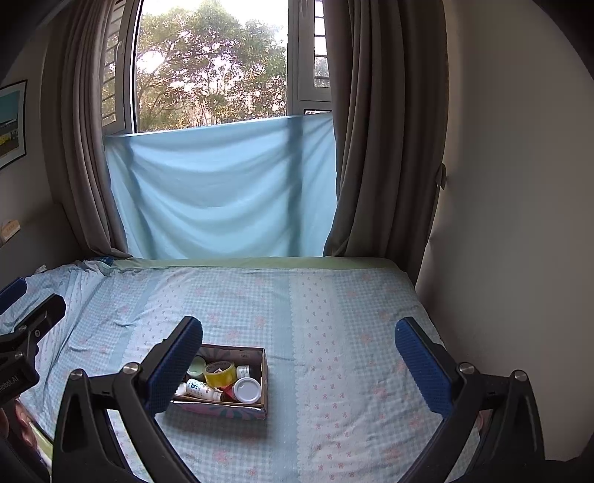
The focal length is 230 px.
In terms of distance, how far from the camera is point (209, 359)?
579 millimetres

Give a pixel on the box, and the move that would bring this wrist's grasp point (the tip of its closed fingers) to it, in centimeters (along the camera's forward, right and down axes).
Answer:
[264, 375], offset (36.6, -8.0, 25.6)

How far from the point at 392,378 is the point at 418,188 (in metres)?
0.753

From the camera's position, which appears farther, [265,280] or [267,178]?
[267,178]

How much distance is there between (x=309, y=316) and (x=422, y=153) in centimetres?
78.6

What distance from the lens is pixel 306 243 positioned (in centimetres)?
123.4

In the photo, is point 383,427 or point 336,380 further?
point 336,380

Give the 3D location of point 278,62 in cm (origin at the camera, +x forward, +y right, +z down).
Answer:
(75.6, -8.4, -87.4)

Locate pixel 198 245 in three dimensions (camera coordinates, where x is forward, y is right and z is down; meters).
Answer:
(1.207, -0.558, -0.055)

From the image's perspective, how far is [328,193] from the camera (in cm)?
108.0

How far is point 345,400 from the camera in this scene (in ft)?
1.670

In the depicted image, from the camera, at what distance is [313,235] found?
1.208 metres

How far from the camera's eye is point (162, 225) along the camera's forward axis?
112.8cm

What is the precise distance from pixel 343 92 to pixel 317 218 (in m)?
0.638

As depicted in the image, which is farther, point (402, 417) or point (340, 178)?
point (340, 178)

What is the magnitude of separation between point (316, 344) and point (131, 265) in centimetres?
98.1

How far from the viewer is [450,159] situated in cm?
72.4

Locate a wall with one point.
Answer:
(520, 223)

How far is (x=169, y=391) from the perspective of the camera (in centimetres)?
6.9
